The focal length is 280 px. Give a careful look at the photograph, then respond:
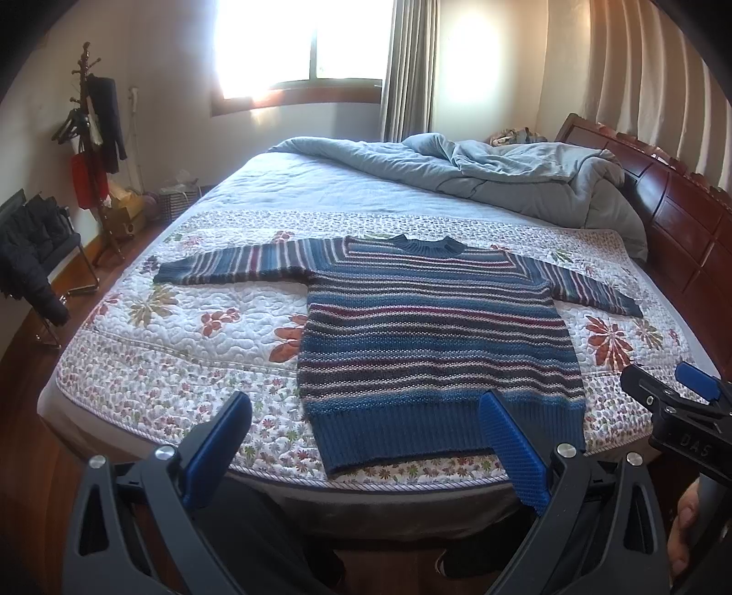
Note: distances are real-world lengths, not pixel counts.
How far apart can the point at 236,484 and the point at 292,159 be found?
1.498m

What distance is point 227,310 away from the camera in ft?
1.572

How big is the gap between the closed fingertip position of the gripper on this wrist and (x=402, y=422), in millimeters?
244

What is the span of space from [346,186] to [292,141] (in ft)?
2.192

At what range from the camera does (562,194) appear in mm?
835

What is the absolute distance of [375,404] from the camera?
14.26 inches

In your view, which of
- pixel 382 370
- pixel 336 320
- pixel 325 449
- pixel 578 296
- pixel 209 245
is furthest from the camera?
pixel 209 245

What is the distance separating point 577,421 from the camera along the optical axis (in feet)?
1.066

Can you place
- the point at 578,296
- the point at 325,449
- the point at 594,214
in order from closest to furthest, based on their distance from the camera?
the point at 325,449 → the point at 578,296 → the point at 594,214

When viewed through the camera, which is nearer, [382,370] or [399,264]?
[382,370]

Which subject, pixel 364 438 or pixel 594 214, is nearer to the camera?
pixel 364 438

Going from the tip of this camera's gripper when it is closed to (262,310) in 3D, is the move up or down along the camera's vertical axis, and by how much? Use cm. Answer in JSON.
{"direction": "up", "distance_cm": 3.5}

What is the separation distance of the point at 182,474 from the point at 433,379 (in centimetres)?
36.8

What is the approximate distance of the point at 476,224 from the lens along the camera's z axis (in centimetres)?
85.1

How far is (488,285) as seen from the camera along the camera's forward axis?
562mm

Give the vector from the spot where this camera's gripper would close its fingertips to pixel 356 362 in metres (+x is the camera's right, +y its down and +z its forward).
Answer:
(-0.014, 0.041, 0.278)

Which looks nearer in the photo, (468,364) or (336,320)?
(468,364)

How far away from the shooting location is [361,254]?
637 millimetres

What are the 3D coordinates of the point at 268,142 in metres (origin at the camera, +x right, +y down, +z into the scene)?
(-0.774, -1.342, 1.845)

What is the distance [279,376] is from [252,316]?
13.5 centimetres

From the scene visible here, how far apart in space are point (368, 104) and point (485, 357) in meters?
2.079

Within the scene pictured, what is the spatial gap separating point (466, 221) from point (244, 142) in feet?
6.361

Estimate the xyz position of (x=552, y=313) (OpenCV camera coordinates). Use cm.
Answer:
(38.9, 0.6, 49.3)

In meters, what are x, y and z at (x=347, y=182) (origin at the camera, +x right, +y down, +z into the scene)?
(-0.082, -0.563, 1.140)

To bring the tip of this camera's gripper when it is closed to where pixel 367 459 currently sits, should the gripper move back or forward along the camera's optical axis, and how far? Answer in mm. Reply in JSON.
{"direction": "forward", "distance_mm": 174}

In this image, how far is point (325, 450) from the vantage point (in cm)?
30.8

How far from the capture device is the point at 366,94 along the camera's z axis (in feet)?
5.402
